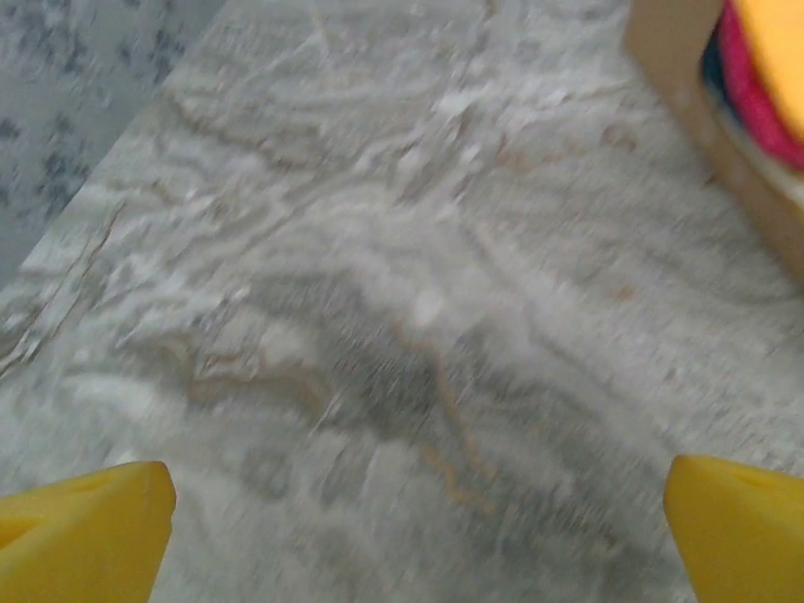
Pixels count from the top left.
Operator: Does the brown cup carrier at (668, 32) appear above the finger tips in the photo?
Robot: Yes.
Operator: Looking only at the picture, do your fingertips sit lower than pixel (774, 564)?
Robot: No.
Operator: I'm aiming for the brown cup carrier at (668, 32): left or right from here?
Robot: Right, as far as I can tell.
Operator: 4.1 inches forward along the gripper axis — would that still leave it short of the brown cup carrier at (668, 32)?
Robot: Yes.
